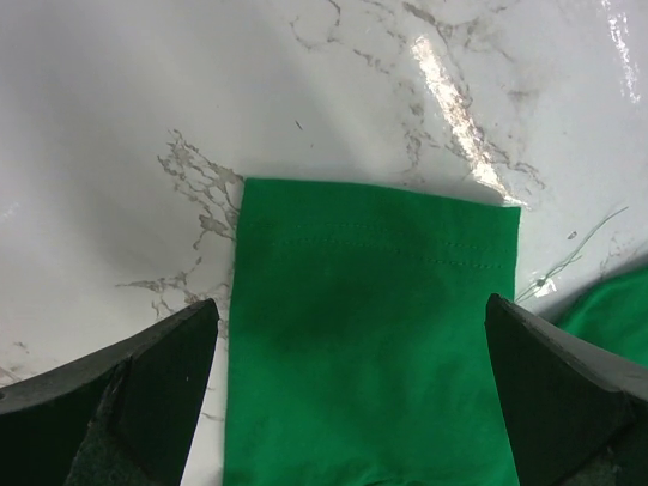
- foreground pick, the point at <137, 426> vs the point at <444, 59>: The point at <137, 426>.
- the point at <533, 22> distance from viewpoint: 14 cm.
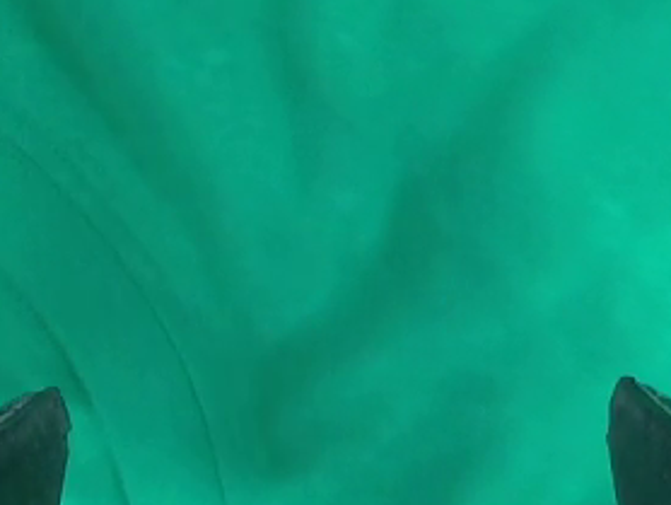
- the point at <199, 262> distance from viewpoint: 17 cm.
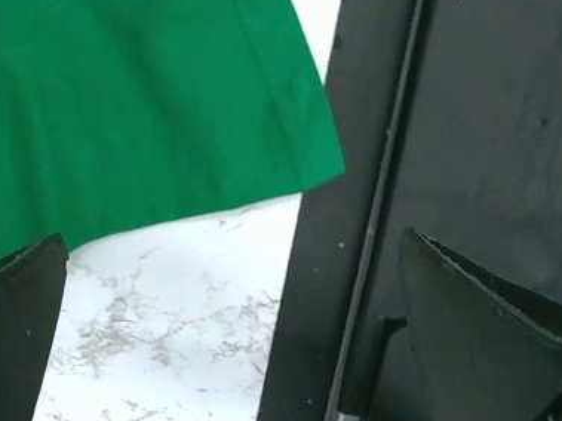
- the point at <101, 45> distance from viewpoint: 23 cm.
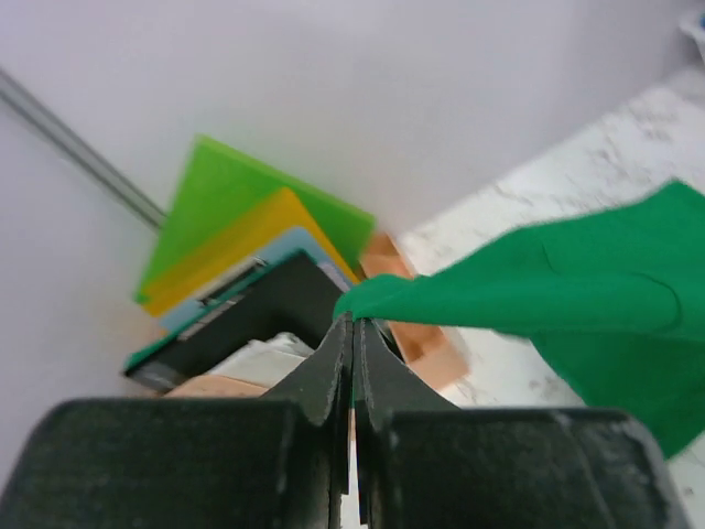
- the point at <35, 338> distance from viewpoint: 42 cm.
